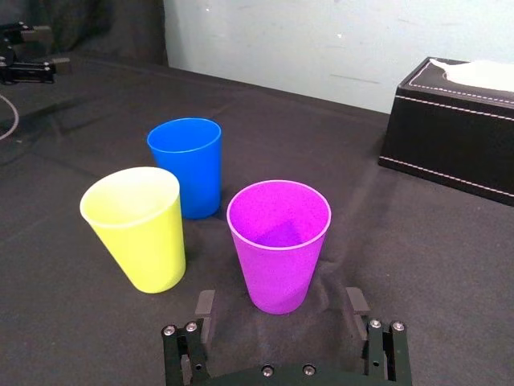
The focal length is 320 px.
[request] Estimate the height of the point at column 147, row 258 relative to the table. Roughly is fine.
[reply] 0.05 m
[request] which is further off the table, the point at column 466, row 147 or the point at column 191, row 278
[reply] the point at column 466, row 147
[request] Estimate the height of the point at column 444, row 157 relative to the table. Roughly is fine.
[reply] 0.03 m
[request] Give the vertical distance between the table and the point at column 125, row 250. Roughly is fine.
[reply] 0.06 m
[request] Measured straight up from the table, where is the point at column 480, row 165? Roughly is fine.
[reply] 0.03 m
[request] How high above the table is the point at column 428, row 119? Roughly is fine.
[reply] 0.07 m
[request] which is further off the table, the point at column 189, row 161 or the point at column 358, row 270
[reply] the point at column 189, row 161
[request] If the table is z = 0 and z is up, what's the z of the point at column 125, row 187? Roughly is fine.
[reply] 0.07 m
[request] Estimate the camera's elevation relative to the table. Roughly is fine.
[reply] 0.21 m
